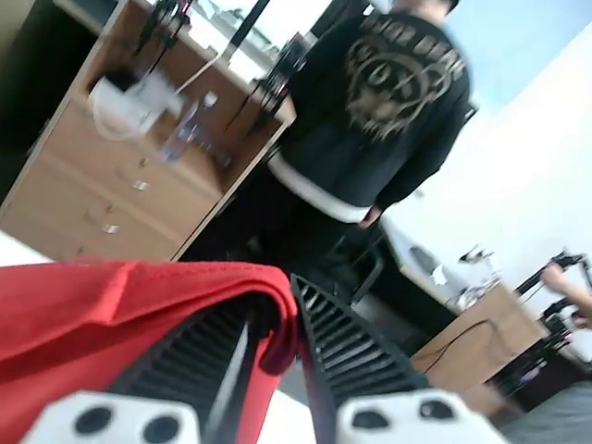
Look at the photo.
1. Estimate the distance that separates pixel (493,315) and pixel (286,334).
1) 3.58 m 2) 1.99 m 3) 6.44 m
2) 1.99 m
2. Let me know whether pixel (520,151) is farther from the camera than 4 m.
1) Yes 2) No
2) No
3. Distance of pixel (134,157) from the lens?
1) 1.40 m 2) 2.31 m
1) 1.40 m
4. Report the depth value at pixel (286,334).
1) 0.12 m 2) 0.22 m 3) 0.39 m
1) 0.12 m
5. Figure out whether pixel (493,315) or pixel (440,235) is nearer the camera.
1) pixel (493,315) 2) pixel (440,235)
1) pixel (493,315)
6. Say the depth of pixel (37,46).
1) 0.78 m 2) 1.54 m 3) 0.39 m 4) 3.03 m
2) 1.54 m
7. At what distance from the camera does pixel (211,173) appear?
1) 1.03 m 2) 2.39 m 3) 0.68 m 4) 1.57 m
4) 1.57 m
